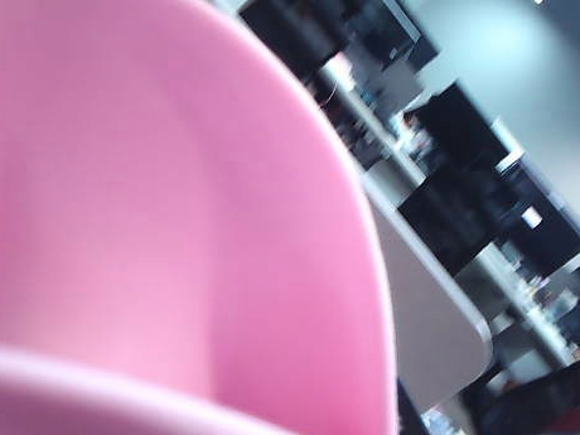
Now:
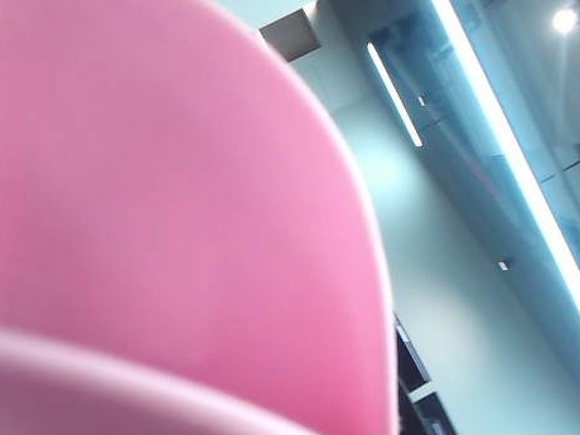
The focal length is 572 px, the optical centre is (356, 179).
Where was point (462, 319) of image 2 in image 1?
out of view
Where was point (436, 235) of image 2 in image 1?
[577, 92]
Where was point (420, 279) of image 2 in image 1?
[566, 142]
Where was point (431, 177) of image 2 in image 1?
[562, 30]
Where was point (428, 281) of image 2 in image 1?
[575, 143]
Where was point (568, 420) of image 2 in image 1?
out of view
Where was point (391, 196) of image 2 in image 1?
[519, 61]
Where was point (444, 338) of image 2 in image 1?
out of view
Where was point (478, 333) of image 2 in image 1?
out of view
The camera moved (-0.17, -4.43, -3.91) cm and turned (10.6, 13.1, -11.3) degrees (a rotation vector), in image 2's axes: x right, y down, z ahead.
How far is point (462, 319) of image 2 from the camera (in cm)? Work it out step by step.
Match in image 1: out of view, so can't triangulate
Depth: about 488.3 cm
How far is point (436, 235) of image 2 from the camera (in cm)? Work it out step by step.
Match in image 1: (577, 92)
Lens distortion: small
Corrected for the turn = (577, 92) rotated by (-10.6, -13.1, 11.3) degrees = (438, 230)
Shift in y = 230 - 235 = -5 px, too small to triangulate
Depth: about 515.4 cm
